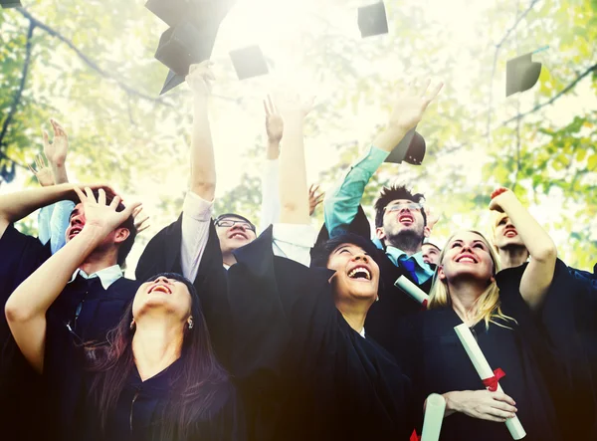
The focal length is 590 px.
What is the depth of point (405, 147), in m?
3.102
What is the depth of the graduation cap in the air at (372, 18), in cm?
319.1
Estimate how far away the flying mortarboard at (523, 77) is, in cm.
320.7
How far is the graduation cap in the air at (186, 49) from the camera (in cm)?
291.0
